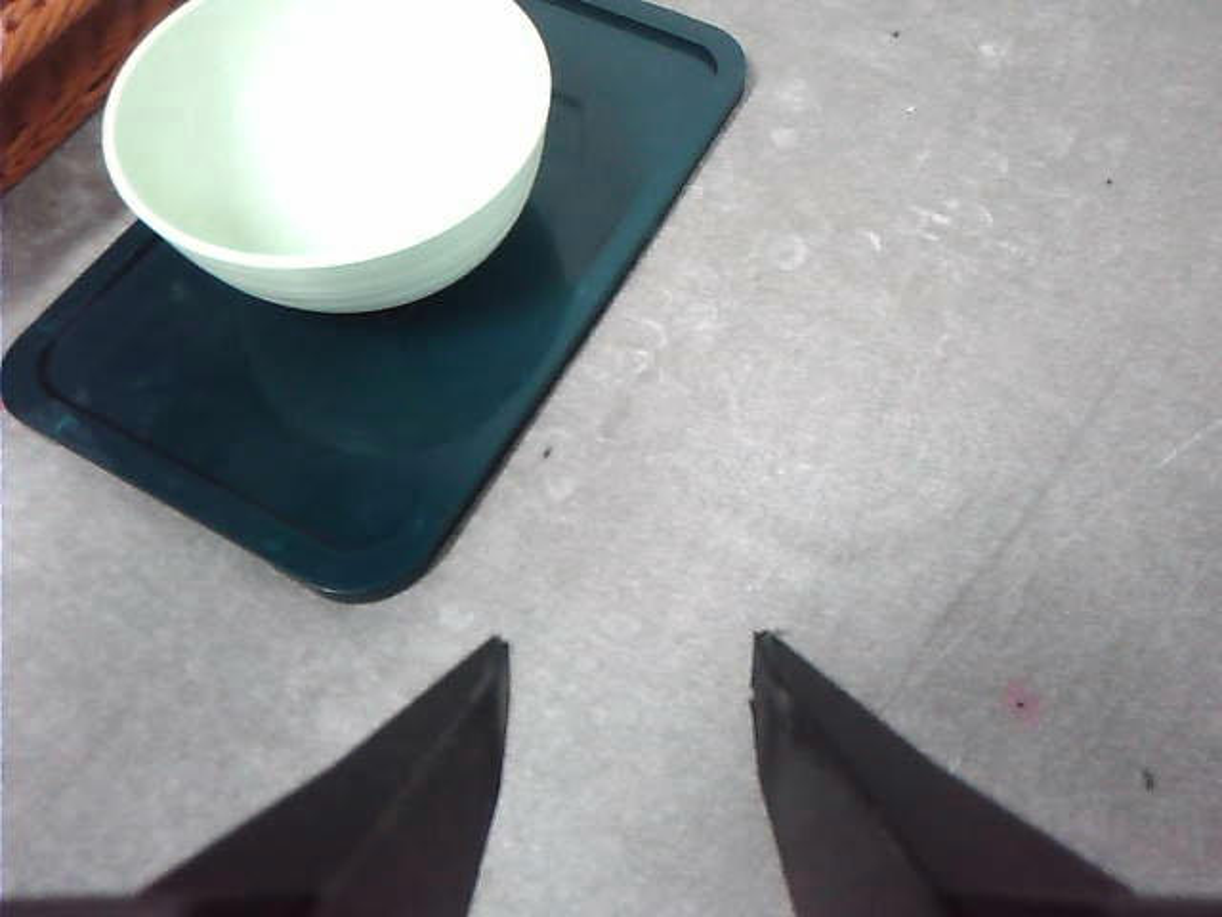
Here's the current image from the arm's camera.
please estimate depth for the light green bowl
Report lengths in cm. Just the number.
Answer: 31.0
